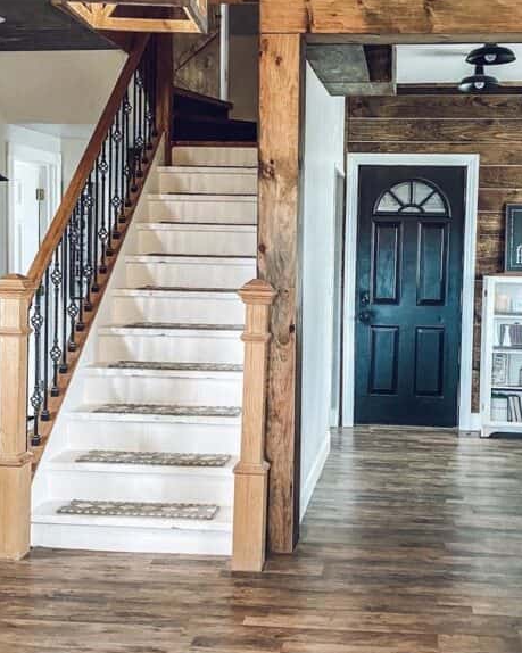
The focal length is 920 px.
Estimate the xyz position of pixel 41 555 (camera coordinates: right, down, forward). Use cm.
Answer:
(-96, 101, 413)

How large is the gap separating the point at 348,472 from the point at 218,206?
6.13 feet

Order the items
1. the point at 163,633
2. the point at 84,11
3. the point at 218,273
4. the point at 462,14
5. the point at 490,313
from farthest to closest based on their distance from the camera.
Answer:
the point at 490,313 > the point at 218,273 > the point at 462,14 > the point at 163,633 > the point at 84,11

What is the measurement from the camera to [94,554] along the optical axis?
4151 mm

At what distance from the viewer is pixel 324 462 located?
6.00 m

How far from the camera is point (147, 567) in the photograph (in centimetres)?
399

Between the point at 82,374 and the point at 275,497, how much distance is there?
1267mm

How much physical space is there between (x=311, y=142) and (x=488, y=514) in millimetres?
2176

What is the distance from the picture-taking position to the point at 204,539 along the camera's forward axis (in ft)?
13.6

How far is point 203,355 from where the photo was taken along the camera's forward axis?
497cm

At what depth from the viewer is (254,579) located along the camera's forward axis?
3.84m

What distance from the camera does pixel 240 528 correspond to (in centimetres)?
396

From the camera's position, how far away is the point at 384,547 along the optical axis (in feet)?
13.9

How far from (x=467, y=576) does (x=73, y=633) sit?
163cm

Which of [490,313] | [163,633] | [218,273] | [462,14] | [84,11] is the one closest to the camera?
[84,11]

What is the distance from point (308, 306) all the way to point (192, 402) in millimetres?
786

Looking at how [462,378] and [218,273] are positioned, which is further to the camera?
[462,378]

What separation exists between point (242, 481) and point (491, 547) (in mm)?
1232

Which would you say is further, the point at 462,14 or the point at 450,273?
the point at 450,273

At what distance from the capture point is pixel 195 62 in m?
7.45

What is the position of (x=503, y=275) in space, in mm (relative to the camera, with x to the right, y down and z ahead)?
(1859, -389, 6909)

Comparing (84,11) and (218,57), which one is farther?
(218,57)

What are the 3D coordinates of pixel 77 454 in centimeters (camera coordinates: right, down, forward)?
(-88, 62, 451)
